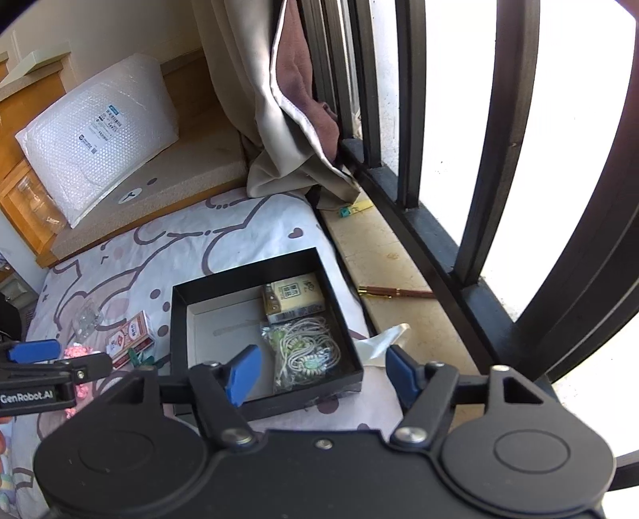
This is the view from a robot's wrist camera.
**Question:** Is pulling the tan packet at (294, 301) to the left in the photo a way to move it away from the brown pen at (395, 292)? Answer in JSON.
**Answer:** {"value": "yes"}

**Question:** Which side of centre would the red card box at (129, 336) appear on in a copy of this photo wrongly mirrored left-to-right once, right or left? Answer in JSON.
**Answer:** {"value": "right"}

